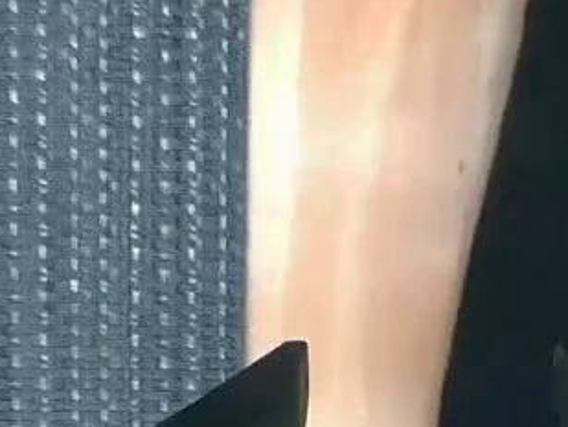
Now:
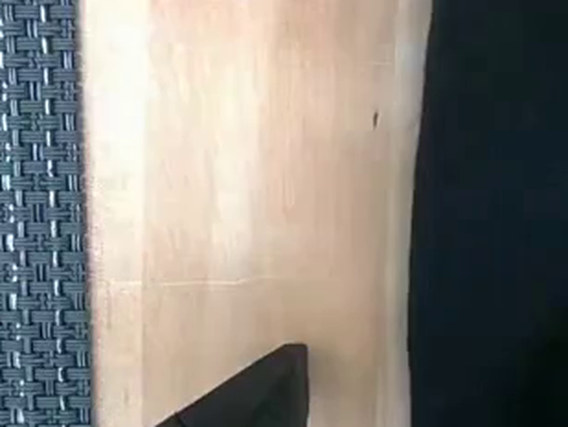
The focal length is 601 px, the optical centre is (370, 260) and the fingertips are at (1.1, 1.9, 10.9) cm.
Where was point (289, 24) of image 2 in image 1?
[399, 97]
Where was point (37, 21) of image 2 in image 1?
[220, 95]
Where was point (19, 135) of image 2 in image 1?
[202, 176]
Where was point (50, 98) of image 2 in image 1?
[226, 149]
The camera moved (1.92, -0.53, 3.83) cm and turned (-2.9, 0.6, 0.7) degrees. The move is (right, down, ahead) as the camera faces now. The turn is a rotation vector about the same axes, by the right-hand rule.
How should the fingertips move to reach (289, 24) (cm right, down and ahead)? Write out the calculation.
Same point in image 1: (399, 97)
Lens distortion: small
Without the rotation = (399, 97) rotated by (2.9, -0.6, -0.7) degrees = (391, 64)
Disparity in x = 391 - 289 = 102 px
Pixels from centre = 391 - 370 = 21 px
Depth = (focal length * move right - pixels from centre * move ahead) / disparity = (601 * 1.92 - 21 * 3.83) / 102 = (1153.92 - 80.43) / 102 = 1073.49 / 102 = 10.5 cm
Right of the camera = (x - centre x) * depth / focal length = (289 - 370) * 10.5 / 601 = -1.4 cm
Down from the camera = (y - centre y) * depth / focal length = (24 - 260) * 10.5 / 601 = -4.1 cm
Offset = (right, down, depth) - fingertips = (-1.4, -4.1, 10.5) - (1.1, 1.9, 10.9) = (-2.5, -6.0, -0.4) cm
Between the fingers? no
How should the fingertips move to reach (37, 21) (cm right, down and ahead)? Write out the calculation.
Same point in image 1: (220, 95)
Lens distortion: small
Without the rotation = (220, 95) rotated by (2.9, -0.6, -0.7) degrees = (209, 63)
Disparity in x = 209 - 37 = 172 px
Pixels from centre = 209 - 370 = -161 px
Depth = (focal length * move right - pixels from centre * move ahead) / disparity = (601 * 1.92 - (-161) * 3.83) / 172 = (1153.92 - (-616.63)) / 172 = 1770.55 / 172 = 10.3 cm
Right of the camera = (x - centre x) * depth / focal length = (37 - 370) * 10.3 / 601 = -5.7 cm
Down from the camera = (y - centre y) * depth / focal length = (21 - 260) * 10.3 / 601 = -4.1 cm
Offset = (right, down, depth) - fingertips = (-5.7, -4.1, 10.3) - (1.1, 1.9, 10.9) = (-6.8, -6.0, -0.6) cm
Between the fingers? no
